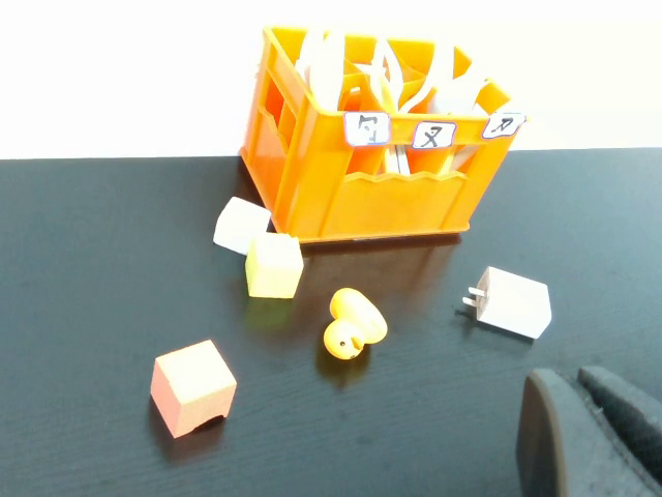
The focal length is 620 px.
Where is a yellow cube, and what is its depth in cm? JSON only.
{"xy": [274, 261], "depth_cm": 48.7}
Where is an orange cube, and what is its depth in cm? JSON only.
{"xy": [193, 383], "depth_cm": 37.8}
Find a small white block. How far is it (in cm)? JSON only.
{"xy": [242, 222], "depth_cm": 53.3}
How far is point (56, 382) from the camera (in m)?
0.400
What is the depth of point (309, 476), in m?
0.394
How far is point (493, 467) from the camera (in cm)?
43.2
